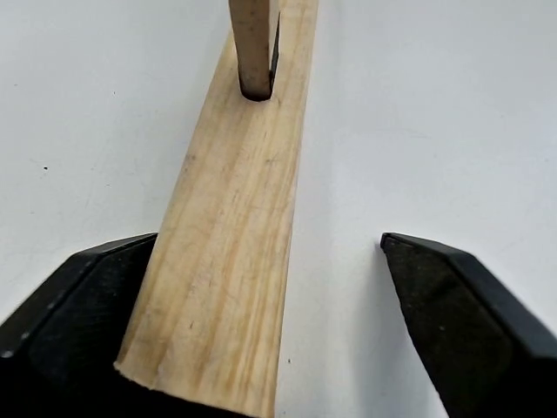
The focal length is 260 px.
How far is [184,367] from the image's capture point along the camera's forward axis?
6.5 cm

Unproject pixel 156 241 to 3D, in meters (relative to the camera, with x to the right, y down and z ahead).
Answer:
(-0.035, 0.005, 0.079)

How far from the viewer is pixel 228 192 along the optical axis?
84 mm

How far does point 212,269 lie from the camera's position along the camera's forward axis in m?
0.075

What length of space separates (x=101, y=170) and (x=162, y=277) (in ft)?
0.233

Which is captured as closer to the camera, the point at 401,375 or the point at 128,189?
the point at 401,375

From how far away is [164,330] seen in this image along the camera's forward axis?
0.068 meters

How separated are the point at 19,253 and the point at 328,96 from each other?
14.8 cm

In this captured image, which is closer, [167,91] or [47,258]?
[47,258]

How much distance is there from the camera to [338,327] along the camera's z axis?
0.092 metres

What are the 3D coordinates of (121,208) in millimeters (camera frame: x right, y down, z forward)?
(-63, -7, 109)

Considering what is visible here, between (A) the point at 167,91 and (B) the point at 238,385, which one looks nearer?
(B) the point at 238,385

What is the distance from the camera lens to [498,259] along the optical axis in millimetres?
103

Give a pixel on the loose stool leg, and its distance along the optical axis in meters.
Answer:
(235, 218), 0.082 meters

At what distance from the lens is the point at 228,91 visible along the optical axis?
9.4 cm

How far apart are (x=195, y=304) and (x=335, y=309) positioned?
5.0 cm

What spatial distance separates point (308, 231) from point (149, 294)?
0.197 feet

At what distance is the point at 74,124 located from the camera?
0.399 ft
